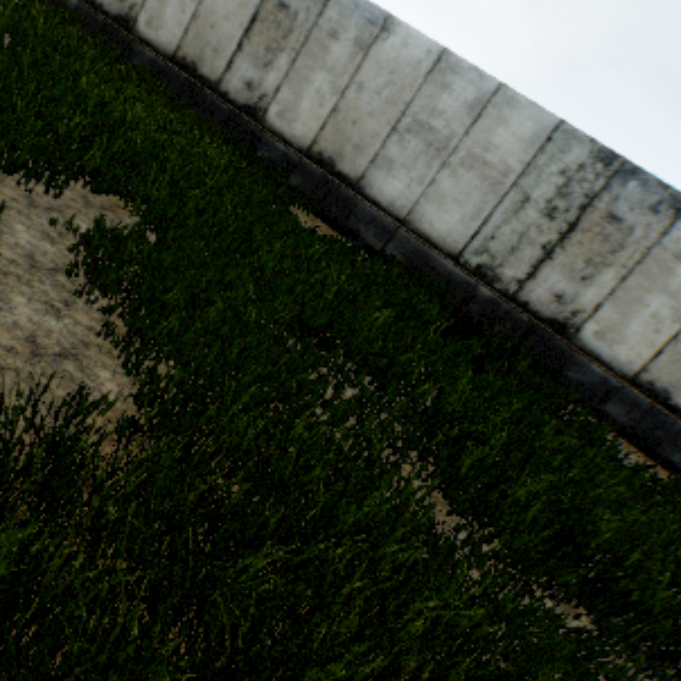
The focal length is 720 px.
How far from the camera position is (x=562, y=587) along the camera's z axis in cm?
688

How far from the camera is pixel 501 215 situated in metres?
13.9

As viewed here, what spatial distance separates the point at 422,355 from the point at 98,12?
11.3 m

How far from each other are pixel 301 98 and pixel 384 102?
1680mm

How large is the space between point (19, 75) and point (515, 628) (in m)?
9.78

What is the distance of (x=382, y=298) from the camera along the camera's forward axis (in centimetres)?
1136

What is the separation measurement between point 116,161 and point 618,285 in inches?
349

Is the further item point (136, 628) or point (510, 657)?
point (510, 657)

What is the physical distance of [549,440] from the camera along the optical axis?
31.7 feet

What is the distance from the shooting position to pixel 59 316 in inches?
228

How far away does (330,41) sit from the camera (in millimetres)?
14247

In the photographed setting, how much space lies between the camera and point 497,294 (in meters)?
14.1

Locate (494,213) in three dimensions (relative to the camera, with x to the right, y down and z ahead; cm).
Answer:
(268, -230, 1394)

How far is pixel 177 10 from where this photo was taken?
49.2 feet

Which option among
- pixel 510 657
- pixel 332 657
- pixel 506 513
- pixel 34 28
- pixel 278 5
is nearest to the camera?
pixel 332 657

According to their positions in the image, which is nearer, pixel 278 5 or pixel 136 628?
pixel 136 628

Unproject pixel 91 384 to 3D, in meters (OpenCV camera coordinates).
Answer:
(-1.91, 0.34, 5.27)

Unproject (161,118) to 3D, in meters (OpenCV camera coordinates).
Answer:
(-3.24, -3.97, 12.66)

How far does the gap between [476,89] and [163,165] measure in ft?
21.0

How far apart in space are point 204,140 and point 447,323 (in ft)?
18.2

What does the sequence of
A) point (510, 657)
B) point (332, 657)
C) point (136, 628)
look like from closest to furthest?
point (136, 628), point (332, 657), point (510, 657)

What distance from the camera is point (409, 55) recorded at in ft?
45.6

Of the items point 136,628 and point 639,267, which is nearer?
point 136,628
